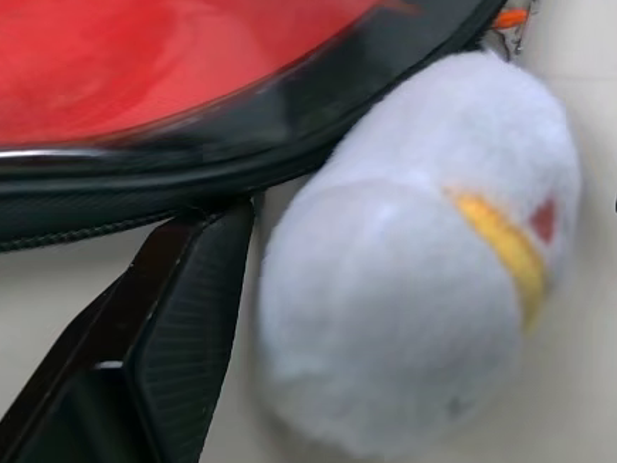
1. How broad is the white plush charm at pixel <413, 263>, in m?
0.039 m
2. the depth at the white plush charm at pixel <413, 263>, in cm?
7.4 cm
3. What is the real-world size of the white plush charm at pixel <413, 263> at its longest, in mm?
68 mm
